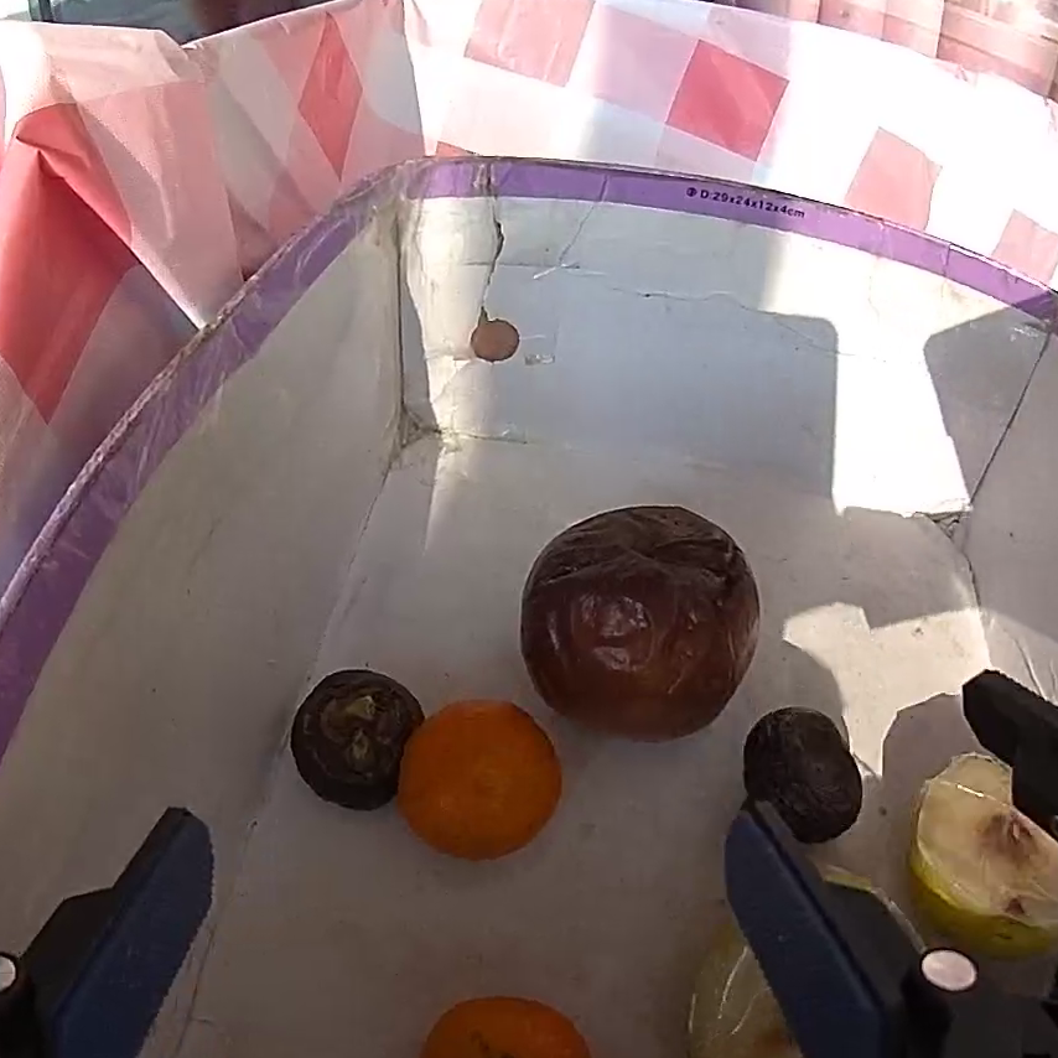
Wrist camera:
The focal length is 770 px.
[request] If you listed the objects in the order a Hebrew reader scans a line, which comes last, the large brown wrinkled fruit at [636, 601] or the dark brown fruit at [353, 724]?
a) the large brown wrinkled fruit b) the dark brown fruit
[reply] b) the dark brown fruit
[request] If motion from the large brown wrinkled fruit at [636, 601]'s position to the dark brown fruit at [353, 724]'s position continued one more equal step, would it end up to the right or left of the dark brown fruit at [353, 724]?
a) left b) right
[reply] a) left
